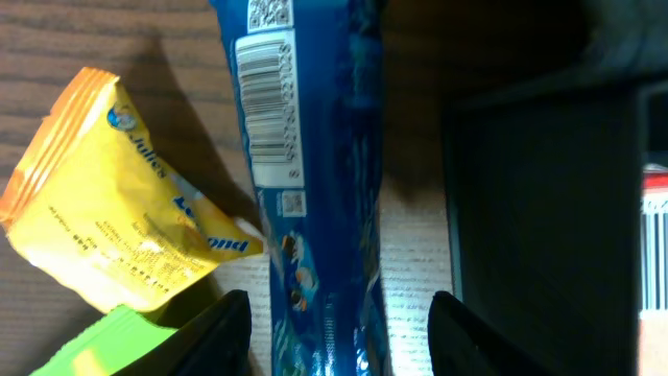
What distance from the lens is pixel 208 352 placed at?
6.8 centimetres

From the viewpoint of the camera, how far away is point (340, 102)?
0.077 metres

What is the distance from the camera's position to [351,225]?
0.083 meters

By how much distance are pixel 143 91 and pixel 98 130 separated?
3.4 cm

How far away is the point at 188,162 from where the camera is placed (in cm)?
12.7

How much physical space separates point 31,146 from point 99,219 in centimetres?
2.9

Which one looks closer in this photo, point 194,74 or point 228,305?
point 228,305

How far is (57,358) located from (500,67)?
0.178 metres

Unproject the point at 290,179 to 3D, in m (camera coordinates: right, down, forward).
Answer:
(-0.011, -0.002, 0.081)

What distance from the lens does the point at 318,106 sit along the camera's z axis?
7.7 centimetres

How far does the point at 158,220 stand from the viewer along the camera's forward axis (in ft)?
0.323

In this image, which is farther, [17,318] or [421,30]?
[17,318]

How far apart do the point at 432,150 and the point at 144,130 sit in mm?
95

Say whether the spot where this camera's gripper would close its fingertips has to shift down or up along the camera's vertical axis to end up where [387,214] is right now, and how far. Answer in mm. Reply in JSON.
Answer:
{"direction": "up", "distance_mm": 24}

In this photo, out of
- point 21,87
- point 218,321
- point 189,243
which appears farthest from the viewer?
point 21,87

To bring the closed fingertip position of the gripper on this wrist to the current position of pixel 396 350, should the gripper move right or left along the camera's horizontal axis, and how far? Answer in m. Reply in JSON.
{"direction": "right", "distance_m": 0.025}

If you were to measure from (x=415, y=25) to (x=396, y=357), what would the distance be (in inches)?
4.92

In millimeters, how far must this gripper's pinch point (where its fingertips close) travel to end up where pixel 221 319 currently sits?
32

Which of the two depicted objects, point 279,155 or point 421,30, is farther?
point 421,30

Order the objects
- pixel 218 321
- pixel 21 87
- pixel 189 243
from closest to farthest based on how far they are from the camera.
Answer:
1. pixel 218 321
2. pixel 189 243
3. pixel 21 87

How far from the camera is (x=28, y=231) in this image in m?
0.093

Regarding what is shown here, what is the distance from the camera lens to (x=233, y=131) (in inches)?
4.86

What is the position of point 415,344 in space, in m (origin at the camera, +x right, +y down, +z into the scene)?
(0.032, 0.062, 0.134)

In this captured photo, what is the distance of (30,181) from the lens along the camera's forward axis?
0.095m

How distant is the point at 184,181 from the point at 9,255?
88 mm

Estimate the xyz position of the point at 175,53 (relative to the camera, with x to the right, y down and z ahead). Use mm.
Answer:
(-57, -48, 119)

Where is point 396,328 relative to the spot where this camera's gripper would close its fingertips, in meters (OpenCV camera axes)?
(0.024, 0.022, 0.038)
